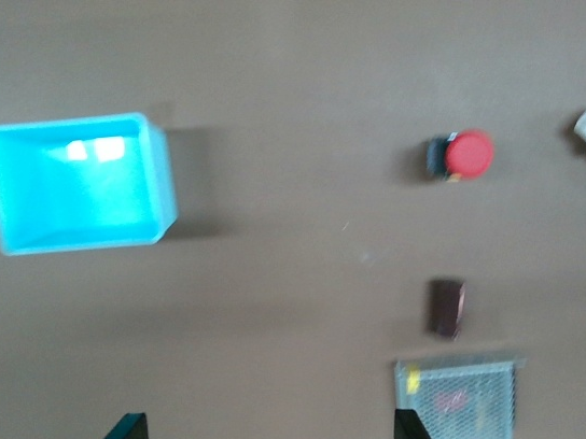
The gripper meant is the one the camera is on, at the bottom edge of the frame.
<question>With respect to the gripper, is the red button located on the left or on the right?</question>
<answer>right</answer>
<question>If the gripper moves 10 cm in the direction it points, is it still short of the red button, or not?</question>
<answer>yep</answer>
